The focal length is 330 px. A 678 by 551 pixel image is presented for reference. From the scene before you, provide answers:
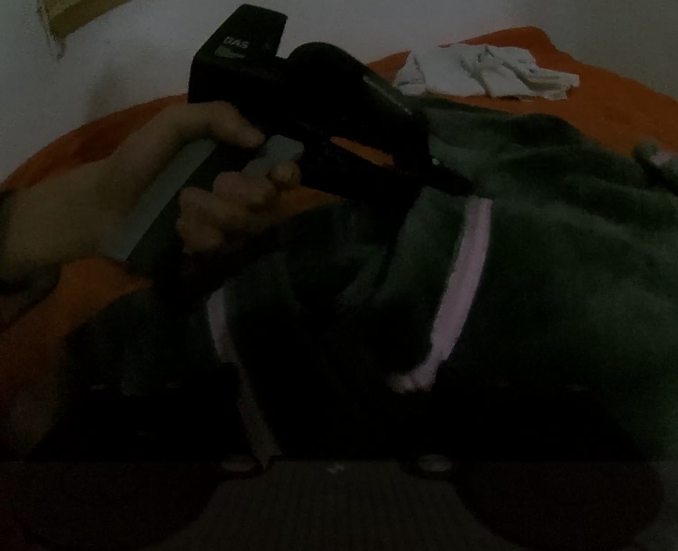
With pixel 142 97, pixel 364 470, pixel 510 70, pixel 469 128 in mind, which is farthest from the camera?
pixel 142 97

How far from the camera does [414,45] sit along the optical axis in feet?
2.30

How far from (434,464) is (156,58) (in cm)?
87.0

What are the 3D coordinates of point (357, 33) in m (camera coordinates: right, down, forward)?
(0.040, -0.581, 0.648)

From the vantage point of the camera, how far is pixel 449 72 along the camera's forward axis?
0.45 m

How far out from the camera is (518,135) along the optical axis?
10.86 inches

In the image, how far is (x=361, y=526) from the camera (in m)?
0.04

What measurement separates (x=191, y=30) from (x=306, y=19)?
26.3 centimetres

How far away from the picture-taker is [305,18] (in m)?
0.59

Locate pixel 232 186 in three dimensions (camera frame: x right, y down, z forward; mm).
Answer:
(-51, -43, 152)

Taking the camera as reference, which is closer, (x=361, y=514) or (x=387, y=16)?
(x=361, y=514)

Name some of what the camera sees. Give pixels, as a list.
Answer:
- dark green garment (563, 235)
- orange bed (608, 105)

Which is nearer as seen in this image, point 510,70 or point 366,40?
point 510,70

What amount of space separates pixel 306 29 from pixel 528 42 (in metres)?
0.65

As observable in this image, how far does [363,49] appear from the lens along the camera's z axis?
0.68 m

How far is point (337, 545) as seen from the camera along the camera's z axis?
0.04m

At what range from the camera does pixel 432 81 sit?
438 mm

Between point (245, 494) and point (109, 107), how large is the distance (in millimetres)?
907
